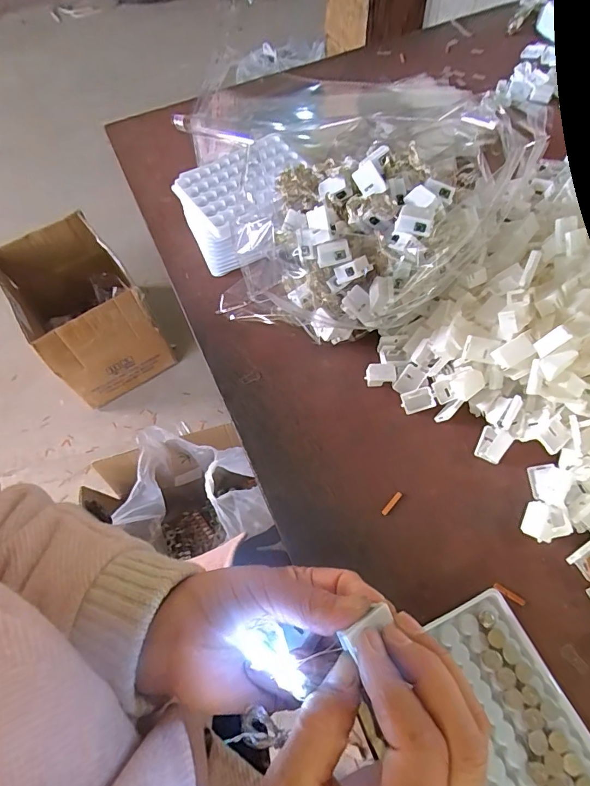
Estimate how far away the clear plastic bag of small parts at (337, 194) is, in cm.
39.7
